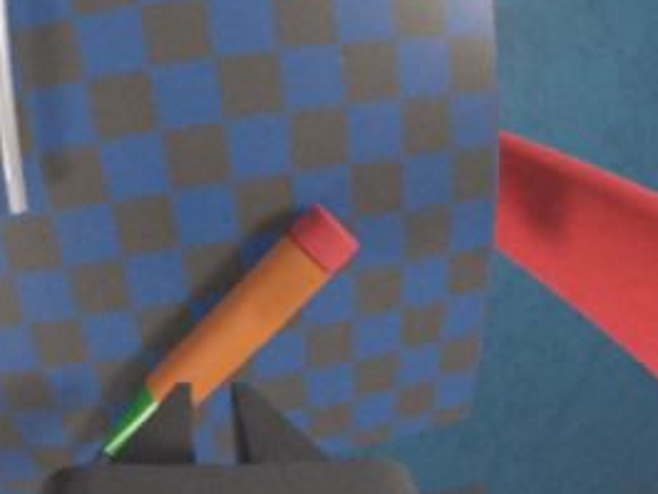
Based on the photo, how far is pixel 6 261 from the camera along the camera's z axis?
0.456ft

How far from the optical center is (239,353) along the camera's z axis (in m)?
0.155

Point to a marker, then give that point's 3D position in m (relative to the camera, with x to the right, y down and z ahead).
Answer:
(244, 316), at (-0.024, 0.020, 0.151)

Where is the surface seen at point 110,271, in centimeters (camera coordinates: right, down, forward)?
(-6.7, 0.8, 15.1)

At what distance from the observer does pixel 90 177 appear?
13.8 centimetres

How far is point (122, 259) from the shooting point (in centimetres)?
15.1

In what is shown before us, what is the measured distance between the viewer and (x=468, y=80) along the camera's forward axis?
0.164 meters

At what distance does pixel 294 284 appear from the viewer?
5.92 inches

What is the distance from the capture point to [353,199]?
0.167 meters

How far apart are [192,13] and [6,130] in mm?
60

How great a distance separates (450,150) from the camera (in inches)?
6.73

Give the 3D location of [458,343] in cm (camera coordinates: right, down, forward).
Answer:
(5.3, 3.8, 20.5)
